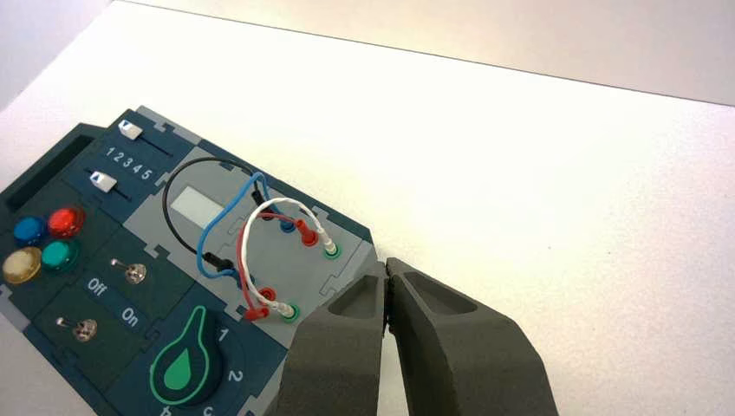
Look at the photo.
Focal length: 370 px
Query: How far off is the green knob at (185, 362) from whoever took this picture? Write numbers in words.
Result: Twenty-five centimetres.
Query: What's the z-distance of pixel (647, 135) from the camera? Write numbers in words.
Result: Thirty-six centimetres.
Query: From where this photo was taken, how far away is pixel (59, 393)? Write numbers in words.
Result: Thirty-four centimetres.
